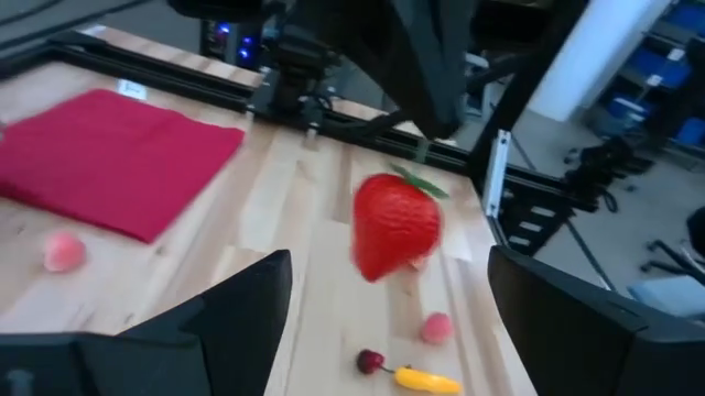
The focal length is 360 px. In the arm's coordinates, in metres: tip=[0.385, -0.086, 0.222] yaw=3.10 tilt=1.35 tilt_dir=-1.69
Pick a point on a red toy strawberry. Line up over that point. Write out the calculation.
Red toy strawberry: pixel (393, 224)
Where the gripper would land: (385, 270)
Offset right in the picture ≈ -0.001 m
Offset up in the picture ≈ 0.008 m
Picture right, in the arm's axes = (cos(yaw), sin(yaw)) = (cos(3.10), sin(3.10)) = (-0.999, 0.042)
Picture up, in the arm's axes = (-sin(yaw), cos(yaw)) = (-0.042, -0.999)
Move = offset right × picture right + offset up × picture up = -0.001 × (-0.999, 0.042) + 0.008 × (-0.042, -0.999) = (0.001, -0.008) m
Target = tip + move = (0.385, -0.086) + (0.001, -0.008) = (0.386, -0.094) m
Distance to move = √(0.001² + (-0.008)²) = 0.008 m
Lined up to begin with (within 0.02 m)? 0.008 < 0.02, so yes
